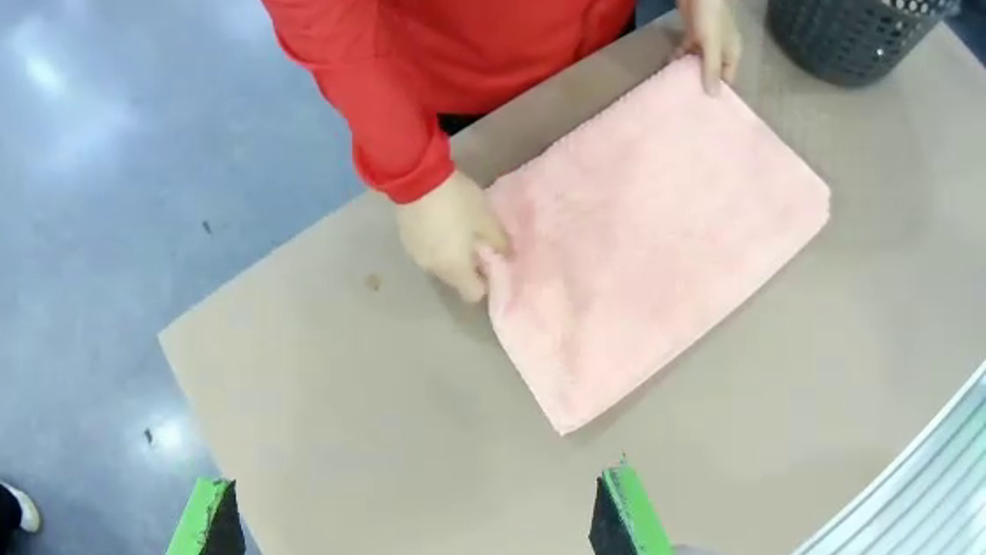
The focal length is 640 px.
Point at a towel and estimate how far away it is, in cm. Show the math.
Location: (662, 212)
Edge pixels: (561, 138), (708, 330)
Span in pixels = sqrt((708 - 561)^2 + (330 - 138)^2) = 242 px
True span ≈ 26.0 cm
Distance from the camera = focal length * true span / span in pixels = 640 * 26.0 / 242 = 68.8 cm
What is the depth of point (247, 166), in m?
1.833
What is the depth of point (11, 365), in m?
1.831
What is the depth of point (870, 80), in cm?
64.3
